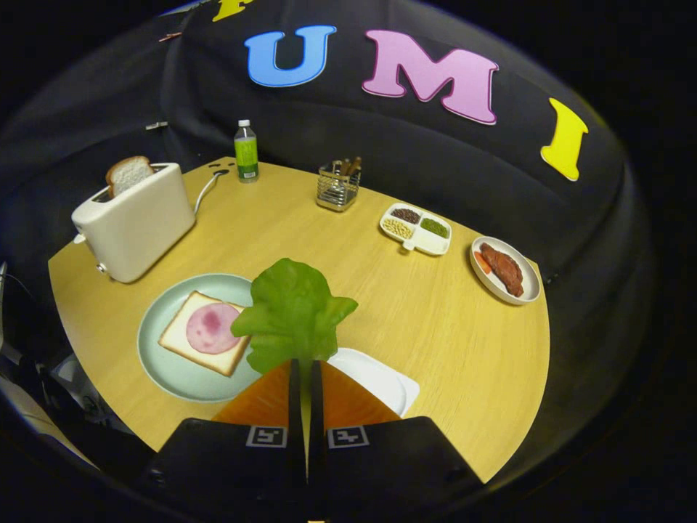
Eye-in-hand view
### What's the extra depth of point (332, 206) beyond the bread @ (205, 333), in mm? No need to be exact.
267 mm

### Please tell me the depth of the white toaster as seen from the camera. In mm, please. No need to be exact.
247 mm

